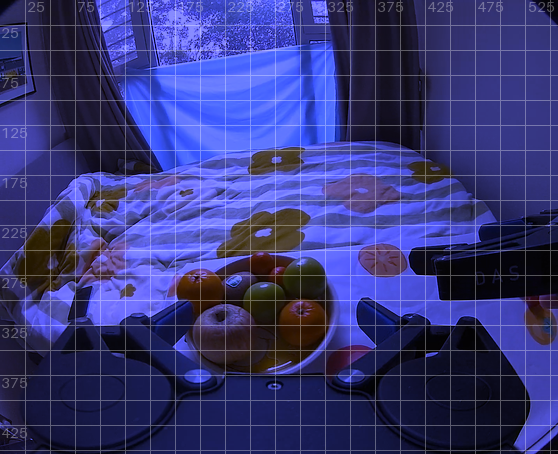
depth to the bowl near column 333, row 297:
12.2 inches
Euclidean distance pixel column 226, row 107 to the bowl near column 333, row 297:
55.9 inches
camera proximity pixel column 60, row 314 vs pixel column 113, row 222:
Pixel column 60, row 314
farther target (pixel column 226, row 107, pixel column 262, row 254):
Pixel column 226, row 107
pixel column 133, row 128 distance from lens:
51.6 inches
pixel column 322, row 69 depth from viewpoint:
50.2 inches
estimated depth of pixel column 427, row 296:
12.7 inches
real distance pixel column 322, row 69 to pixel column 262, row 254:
55.5 inches
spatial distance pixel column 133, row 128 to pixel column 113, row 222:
30.4 inches
